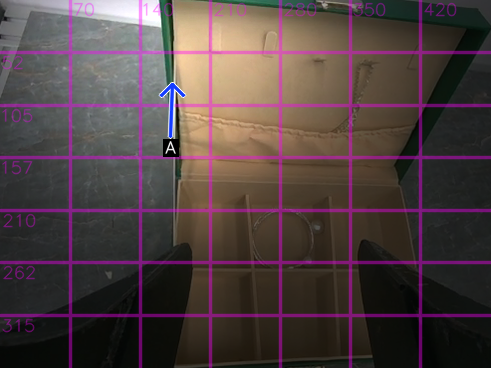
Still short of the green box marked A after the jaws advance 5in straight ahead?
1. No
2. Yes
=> 2. Yes
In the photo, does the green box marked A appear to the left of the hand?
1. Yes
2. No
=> 1. Yes
